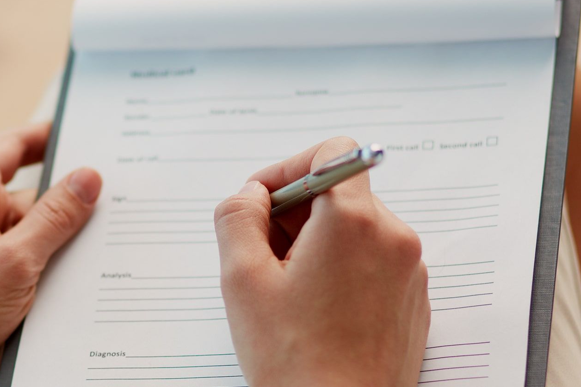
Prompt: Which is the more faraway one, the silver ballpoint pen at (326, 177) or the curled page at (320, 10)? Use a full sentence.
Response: Seen from the camera, of the silver ballpoint pen at (326, 177) and the curled page at (320, 10) the further one is the curled page.

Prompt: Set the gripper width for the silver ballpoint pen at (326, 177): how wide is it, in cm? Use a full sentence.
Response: Edge to edge, the silver ballpoint pen at (326, 177) spans 0.9 centimetres.

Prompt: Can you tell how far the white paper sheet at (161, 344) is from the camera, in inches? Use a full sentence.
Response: The estimated depth of the white paper sheet at (161, 344) from the camera is 23.2 inches.

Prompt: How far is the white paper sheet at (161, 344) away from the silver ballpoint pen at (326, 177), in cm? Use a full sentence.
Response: Going straight from the white paper sheet at (161, 344) to the silver ballpoint pen at (326, 177) covers 11.7 centimetres.

